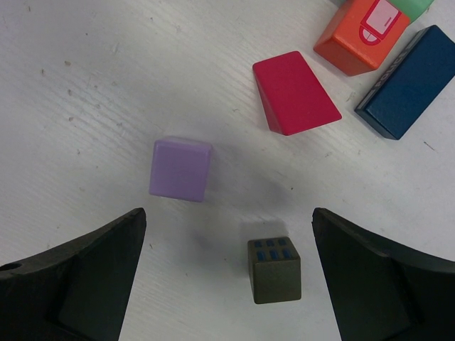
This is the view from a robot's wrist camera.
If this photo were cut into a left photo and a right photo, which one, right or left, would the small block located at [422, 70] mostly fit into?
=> Right.
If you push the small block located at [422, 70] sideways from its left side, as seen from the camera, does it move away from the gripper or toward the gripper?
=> Away from the gripper.
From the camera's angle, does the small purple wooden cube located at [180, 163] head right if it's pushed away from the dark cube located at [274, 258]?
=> No.
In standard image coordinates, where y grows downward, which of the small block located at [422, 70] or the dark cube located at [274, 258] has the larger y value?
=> The dark cube.
